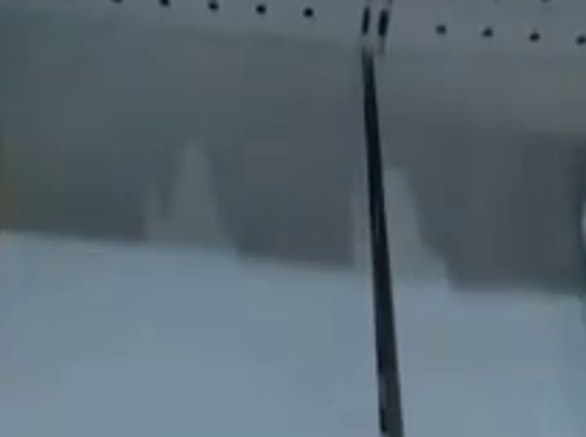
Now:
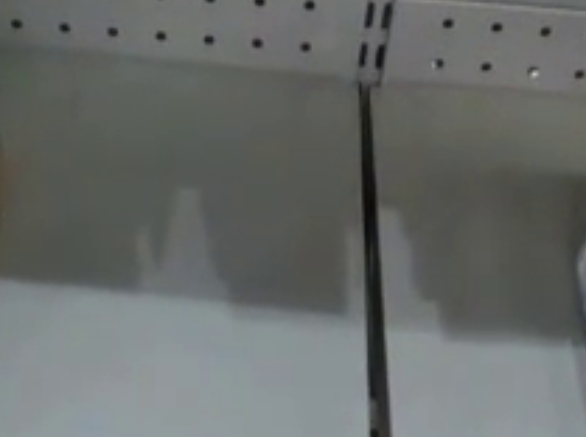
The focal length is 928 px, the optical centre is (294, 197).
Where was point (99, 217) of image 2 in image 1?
[104, 174]
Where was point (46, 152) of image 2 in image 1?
[50, 113]
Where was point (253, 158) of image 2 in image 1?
[257, 119]
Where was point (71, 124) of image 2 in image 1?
[75, 87]
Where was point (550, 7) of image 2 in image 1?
out of view
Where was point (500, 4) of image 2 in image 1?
out of view
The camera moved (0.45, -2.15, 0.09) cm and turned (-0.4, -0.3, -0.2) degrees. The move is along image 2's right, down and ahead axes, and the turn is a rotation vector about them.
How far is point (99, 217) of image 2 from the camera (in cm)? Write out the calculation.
Same point in image 1: (104, 174)
Lens distortion: small
Corrected for the turn = (104, 174) rotated by (0.4, 0.3, 0.2) degrees = (109, 167)
Shift in y = 167 - 217 = -50 px
Pixels from centre = 167 - 197 = -30 px
Depth = (focal length * move down - pixels from centre * move ahead) / shift = (928 * (-2.15) - (-30) * 0.09) / (-50) = (-1995.2 - (-2.7)) / (-50) = -1992.5 / (-50) = 39.9 cm
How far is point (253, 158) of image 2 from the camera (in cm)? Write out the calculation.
Same point in image 1: (257, 119)
Lens distortion: small
Corrected for the turn = (257, 119) rotated by (0.4, 0.3, 0.2) degrees = (262, 112)
Shift in y = 112 - 158 = -46 px
Pixels from centre = 112 - 197 = -85 px
Depth = (focal length * move down - pixels from centre * move ahead) / shift = (928 * (-2.15) - (-85) * 0.09) / (-46) = (-1995.2 - (-7.65)) / (-46) = -1987.55 / (-46) = 43.2 cm
